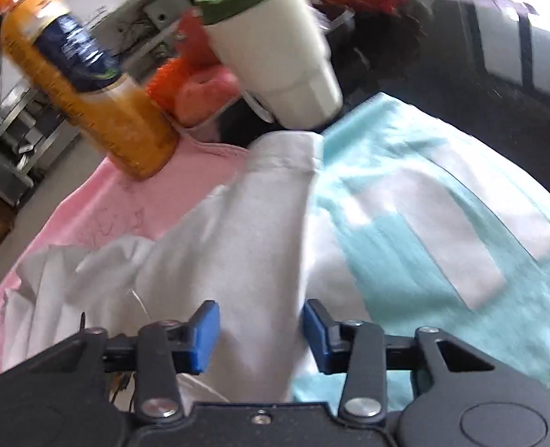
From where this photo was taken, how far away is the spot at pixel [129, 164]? 37 centimetres
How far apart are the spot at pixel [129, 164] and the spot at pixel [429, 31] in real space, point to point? 37 centimetres
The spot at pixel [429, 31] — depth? 31 centimetres
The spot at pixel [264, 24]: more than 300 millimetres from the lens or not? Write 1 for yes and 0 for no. 0
